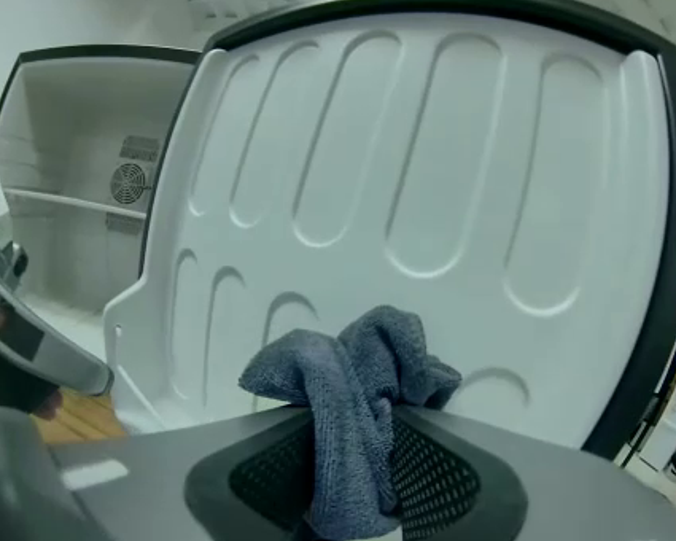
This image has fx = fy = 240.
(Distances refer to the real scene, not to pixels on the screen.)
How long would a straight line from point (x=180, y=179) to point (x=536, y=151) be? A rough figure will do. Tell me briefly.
Approximately 10 inches.
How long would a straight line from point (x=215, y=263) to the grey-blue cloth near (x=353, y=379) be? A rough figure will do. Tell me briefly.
Approximately 6 inches.
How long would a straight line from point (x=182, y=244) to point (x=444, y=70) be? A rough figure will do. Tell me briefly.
Approximately 9 inches.
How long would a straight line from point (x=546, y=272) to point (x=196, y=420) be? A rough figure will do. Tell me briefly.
Approximately 12 inches.
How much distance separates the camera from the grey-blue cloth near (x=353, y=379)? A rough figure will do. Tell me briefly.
That's 4 inches.
